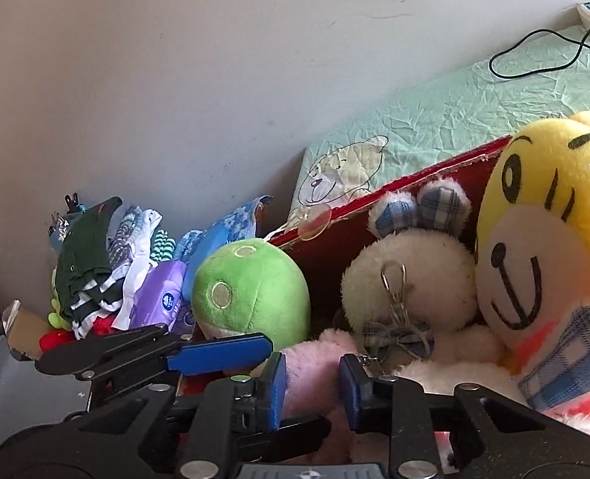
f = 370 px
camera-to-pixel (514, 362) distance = 12.8cm
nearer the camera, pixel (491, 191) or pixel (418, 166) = pixel (491, 191)
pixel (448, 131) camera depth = 42.6cm
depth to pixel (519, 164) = 12.7cm
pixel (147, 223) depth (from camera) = 72.7cm
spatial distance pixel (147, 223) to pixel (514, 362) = 72.2cm
